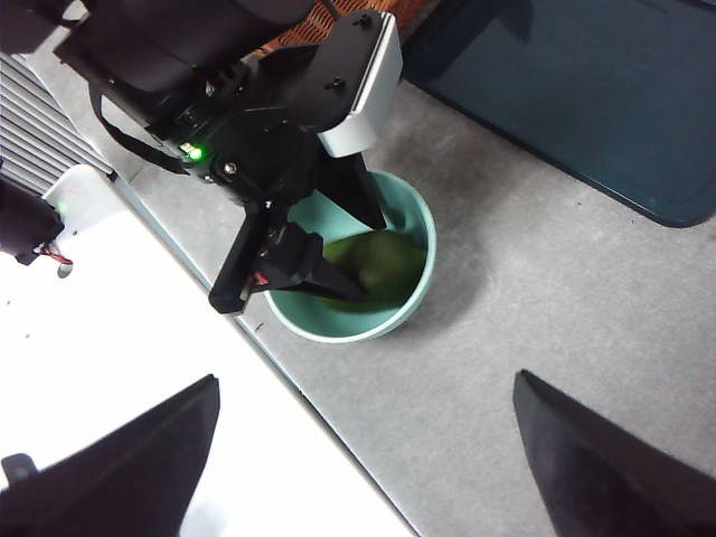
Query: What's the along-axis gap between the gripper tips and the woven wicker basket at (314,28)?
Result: about 16.1 inches
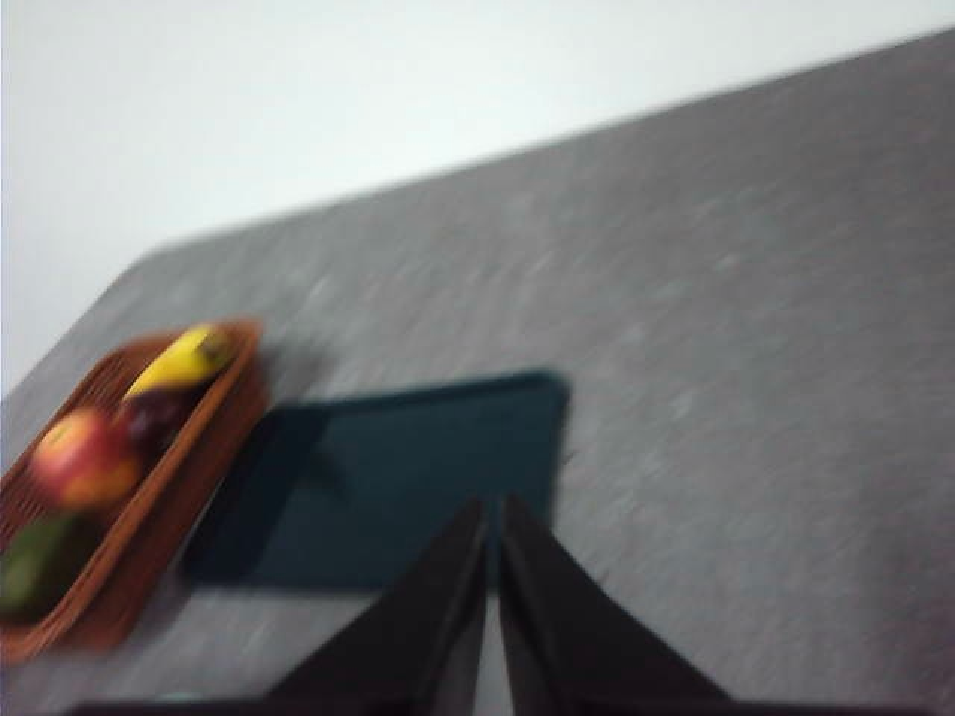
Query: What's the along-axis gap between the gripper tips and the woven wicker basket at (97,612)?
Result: about 9.0 inches
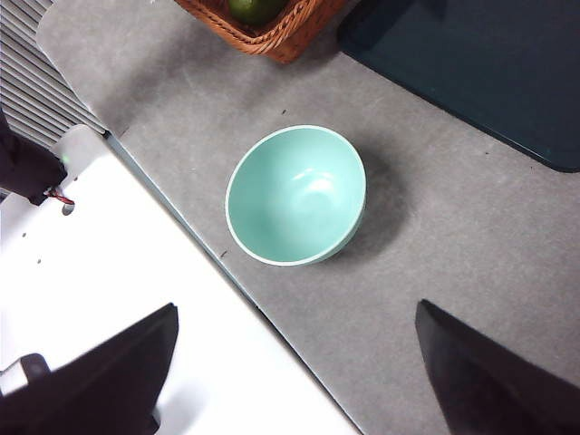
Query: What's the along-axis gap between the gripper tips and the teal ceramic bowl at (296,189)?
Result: about 10.3 inches
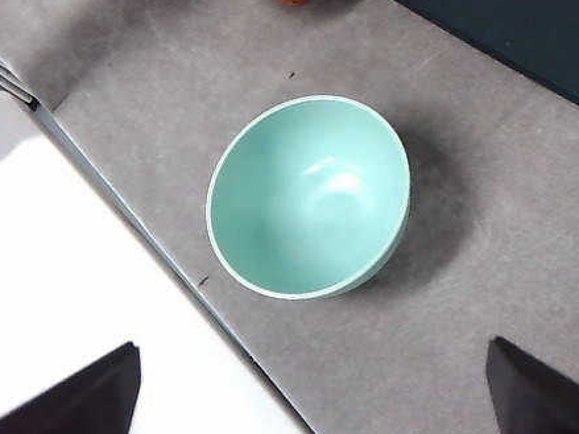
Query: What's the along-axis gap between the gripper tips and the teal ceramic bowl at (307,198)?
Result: about 10.1 inches
